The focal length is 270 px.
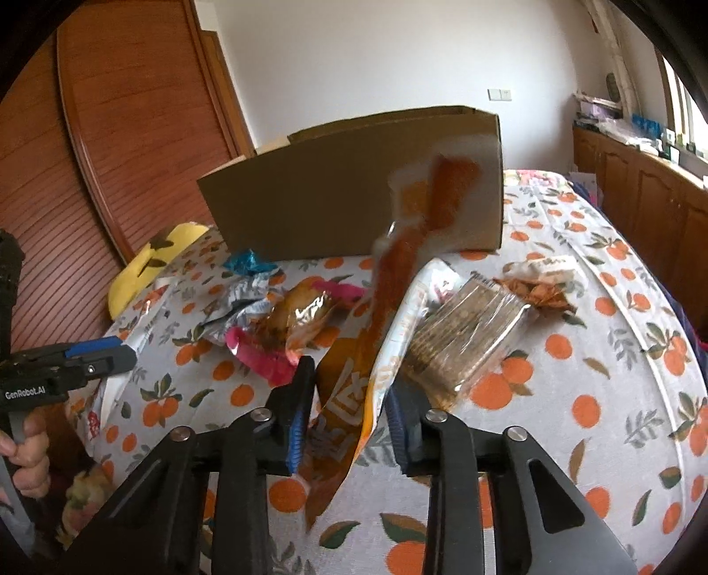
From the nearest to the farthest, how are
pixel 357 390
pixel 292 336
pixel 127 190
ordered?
pixel 357 390 < pixel 292 336 < pixel 127 190

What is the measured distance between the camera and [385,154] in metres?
0.192

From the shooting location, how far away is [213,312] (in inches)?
9.68

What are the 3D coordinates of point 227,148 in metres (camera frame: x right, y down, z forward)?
(-0.539, -0.655, 1.025)

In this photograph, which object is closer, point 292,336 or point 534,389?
point 534,389

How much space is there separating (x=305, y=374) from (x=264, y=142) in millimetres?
2400

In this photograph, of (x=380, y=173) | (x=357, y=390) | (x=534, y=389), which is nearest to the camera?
(x=357, y=390)

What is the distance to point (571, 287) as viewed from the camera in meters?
0.161

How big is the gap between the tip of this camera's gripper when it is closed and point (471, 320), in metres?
0.074

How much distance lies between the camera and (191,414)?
160 millimetres

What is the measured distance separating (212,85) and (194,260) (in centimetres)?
105.7

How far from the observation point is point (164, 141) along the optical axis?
708mm

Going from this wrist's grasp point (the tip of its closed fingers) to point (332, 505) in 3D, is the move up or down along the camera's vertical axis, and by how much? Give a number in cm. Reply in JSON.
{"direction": "down", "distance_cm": 6.5}

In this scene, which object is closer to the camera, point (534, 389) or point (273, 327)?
point (534, 389)

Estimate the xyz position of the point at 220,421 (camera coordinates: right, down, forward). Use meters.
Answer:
(-0.084, 0.086, 0.153)

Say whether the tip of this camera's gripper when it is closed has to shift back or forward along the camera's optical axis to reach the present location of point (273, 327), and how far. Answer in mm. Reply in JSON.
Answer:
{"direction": "forward", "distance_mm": 41}

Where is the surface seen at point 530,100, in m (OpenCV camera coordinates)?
(1.278, -1.338, 1.205)

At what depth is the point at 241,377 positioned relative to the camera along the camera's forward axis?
0.181m

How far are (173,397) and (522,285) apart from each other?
27.9cm

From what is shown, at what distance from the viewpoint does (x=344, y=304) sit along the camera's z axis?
213 millimetres

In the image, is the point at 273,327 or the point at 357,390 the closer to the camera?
the point at 357,390

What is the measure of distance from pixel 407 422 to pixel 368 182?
0.623 feet

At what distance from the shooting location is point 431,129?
0.168 metres

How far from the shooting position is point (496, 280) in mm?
191

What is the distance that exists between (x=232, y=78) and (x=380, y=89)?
1260 mm

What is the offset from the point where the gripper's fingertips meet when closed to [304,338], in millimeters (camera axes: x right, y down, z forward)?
(-29, -7, 46)

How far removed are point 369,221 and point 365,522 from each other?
224 mm
